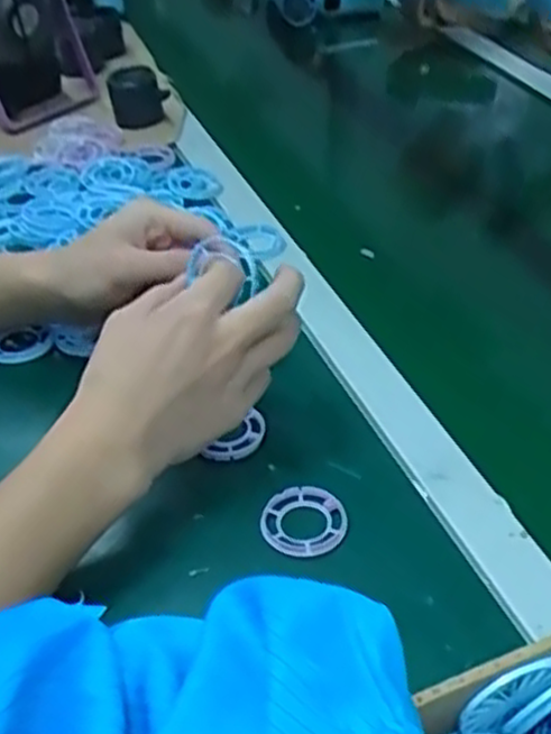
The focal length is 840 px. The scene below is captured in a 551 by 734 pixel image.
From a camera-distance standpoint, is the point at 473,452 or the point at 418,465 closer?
the point at 418,465

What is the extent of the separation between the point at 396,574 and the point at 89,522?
181mm

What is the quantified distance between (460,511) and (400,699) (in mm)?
258

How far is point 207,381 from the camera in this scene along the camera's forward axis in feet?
1.629

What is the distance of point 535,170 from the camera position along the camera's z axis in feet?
3.850

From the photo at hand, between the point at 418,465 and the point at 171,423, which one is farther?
the point at 418,465

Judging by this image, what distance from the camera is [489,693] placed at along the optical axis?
0.342 metres

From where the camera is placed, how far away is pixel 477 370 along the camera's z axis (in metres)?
1.246

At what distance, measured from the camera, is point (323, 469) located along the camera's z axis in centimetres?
55.1

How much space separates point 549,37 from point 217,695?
87.2 centimetres

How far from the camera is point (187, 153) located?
0.957 m

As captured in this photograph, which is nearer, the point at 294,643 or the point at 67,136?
the point at 294,643

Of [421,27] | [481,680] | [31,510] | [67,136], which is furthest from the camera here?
[421,27]

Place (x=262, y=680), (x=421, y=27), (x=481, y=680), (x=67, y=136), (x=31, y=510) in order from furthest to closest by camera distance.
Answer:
(x=421, y=27)
(x=67, y=136)
(x=31, y=510)
(x=481, y=680)
(x=262, y=680)

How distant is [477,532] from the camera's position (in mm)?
503

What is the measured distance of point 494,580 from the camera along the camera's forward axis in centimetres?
47.4

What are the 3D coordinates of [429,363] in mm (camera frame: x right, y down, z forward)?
(227, -5, 1234)

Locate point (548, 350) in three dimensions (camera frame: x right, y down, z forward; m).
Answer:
(0.406, -0.024, 1.237)

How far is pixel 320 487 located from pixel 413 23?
35.28 inches

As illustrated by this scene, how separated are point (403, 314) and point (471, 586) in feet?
2.526

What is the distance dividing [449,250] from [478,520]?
0.743 meters

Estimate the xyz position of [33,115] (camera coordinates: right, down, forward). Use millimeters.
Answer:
(-289, -299, 1063)

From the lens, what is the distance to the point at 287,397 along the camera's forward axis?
589 millimetres
